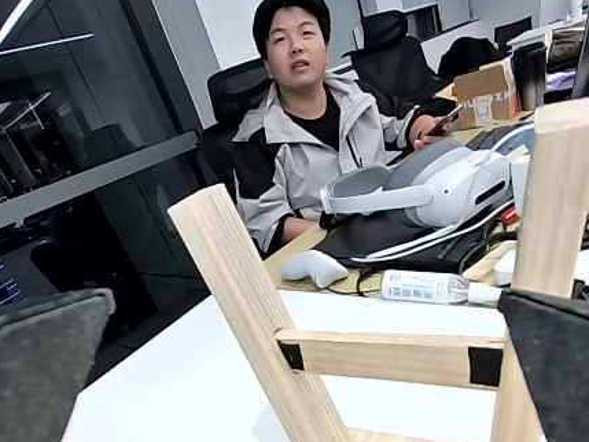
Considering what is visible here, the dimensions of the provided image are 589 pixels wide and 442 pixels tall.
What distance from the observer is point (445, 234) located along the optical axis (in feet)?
1.833

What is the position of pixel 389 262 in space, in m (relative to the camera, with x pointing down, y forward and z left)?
(0.059, 0.578, -0.133)

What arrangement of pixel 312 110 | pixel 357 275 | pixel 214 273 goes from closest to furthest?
pixel 214 273 < pixel 357 275 < pixel 312 110

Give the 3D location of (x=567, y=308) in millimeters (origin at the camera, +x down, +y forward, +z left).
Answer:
(15, 70, -47)

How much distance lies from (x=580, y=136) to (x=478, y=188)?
0.457m

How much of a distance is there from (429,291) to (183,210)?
0.326 meters

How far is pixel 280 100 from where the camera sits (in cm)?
117.0

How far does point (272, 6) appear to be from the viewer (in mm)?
1027

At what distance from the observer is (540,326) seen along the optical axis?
0.247 feet

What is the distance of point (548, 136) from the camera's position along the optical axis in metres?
0.140

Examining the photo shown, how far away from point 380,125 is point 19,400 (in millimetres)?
1265

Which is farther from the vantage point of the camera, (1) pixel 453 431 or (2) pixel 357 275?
(2) pixel 357 275

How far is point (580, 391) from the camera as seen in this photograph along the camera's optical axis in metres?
0.064

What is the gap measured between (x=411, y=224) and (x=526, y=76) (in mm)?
897

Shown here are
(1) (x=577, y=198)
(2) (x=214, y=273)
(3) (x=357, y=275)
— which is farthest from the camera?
(3) (x=357, y=275)

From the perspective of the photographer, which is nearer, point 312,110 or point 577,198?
point 577,198

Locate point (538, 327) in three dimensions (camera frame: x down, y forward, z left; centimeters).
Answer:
(2.0, 7.6, -4.6)

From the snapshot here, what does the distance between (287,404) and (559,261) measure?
6.53 inches

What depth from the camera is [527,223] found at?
15.0cm

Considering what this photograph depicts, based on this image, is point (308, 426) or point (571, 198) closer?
point (571, 198)

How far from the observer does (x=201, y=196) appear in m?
0.242

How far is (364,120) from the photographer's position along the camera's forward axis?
48.13 inches

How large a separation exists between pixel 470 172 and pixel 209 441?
45.5 centimetres
